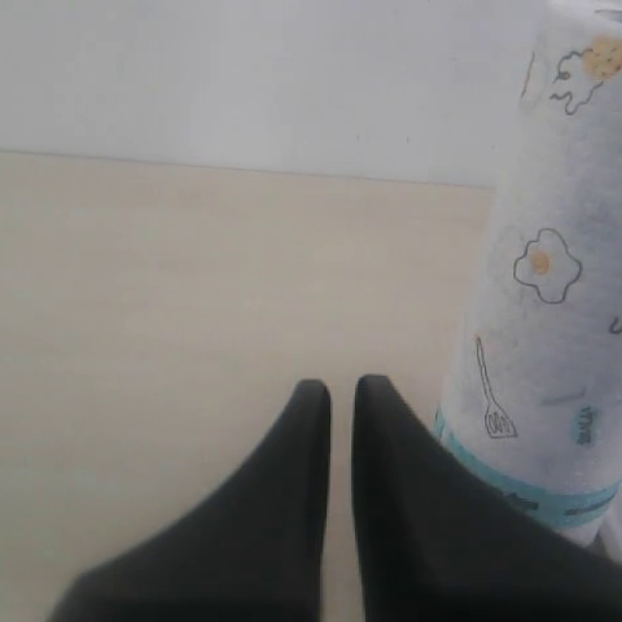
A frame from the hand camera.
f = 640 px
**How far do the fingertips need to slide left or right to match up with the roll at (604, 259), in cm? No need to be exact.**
It comes to 8 centimeters to the right.

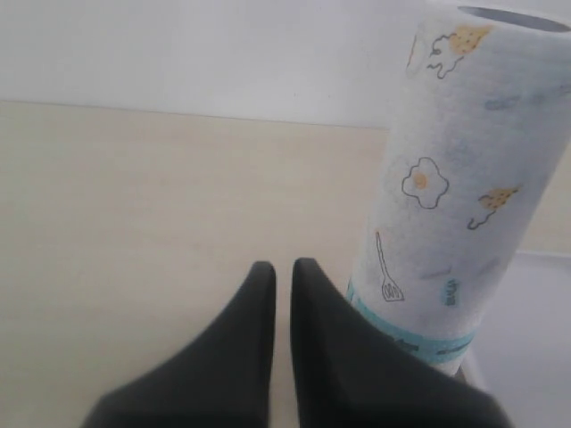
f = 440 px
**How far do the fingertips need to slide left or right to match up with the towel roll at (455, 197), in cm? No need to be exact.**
It comes to 8 centimeters to the right.

